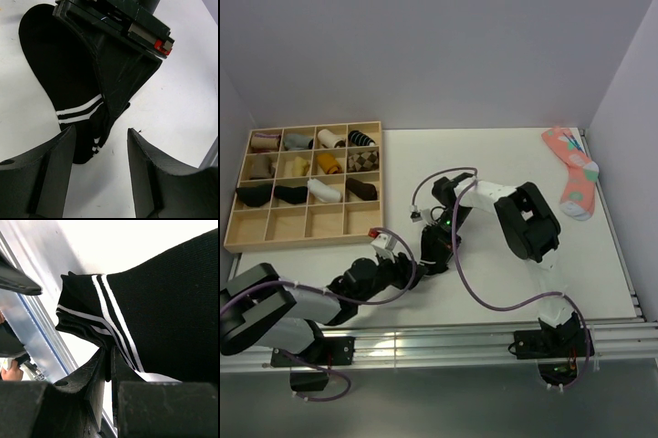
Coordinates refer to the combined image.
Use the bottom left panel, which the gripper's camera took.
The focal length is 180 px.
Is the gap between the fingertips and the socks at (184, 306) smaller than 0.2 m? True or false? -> True
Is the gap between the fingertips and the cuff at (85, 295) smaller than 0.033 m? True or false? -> False
